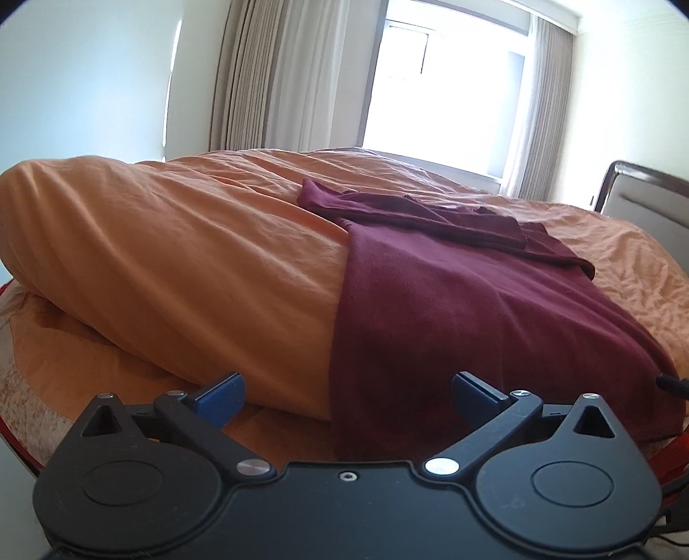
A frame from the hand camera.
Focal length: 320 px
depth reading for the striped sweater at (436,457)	striped sweater not found
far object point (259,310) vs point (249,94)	point (249,94)
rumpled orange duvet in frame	true
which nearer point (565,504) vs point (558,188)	point (565,504)
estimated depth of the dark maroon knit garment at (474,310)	23.4 cm
